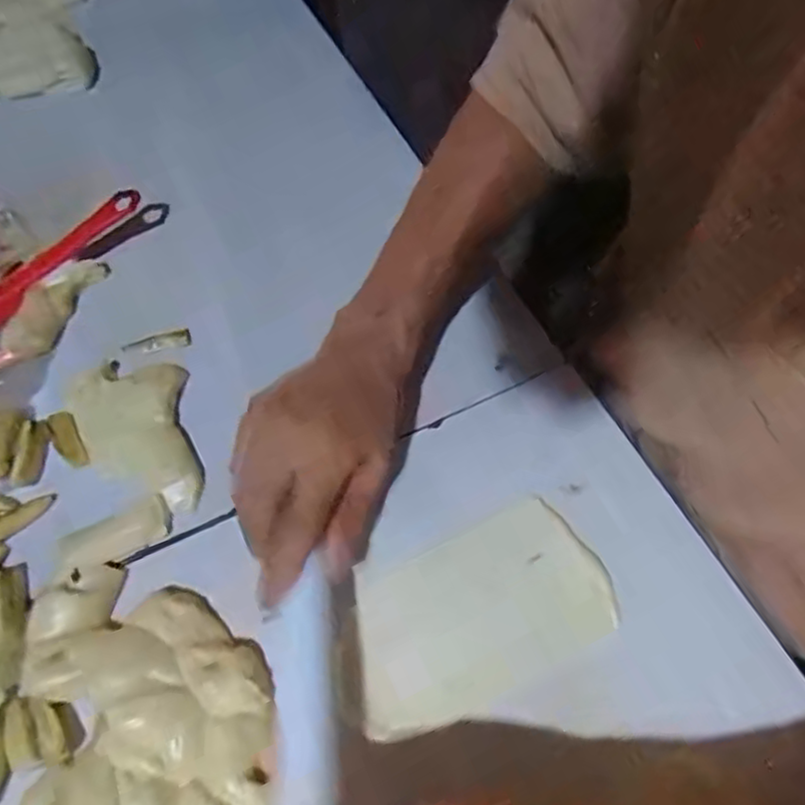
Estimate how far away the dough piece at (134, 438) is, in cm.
41.2
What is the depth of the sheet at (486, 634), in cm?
36.5
